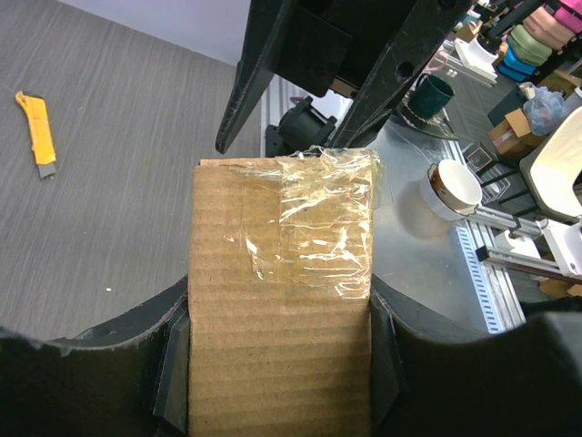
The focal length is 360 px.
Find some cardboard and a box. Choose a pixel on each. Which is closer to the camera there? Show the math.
Cardboard: pixel (282, 346), depth ≈ 9.1 cm
Box: pixel (512, 137), depth ≈ 288.6 cm
Comparison: 9.1 < 288.6
Closer: cardboard
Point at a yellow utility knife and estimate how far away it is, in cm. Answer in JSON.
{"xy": [33, 104], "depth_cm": 49.5}
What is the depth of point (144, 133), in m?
0.56
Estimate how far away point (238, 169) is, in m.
0.10
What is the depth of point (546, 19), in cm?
355.2
